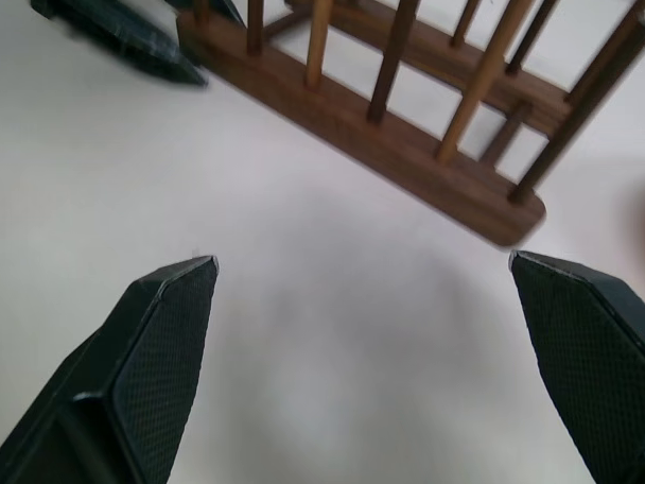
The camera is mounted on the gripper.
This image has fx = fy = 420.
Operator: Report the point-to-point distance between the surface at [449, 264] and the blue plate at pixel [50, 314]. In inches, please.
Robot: I'd need a view that shows the blue plate, and this one doesn't.
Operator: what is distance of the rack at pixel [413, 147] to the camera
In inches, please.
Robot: Roughly 7.6in.
